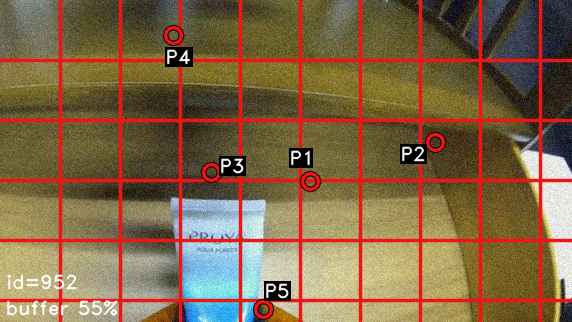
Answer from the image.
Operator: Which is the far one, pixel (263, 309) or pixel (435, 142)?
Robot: Pixel (435, 142) is more distant.
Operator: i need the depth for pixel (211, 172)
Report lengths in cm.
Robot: 22.1 cm.
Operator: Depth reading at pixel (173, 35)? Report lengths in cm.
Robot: Its depth is about 14.1 cm.
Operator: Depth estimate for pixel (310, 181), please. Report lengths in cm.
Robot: Depth: 24.3 cm.
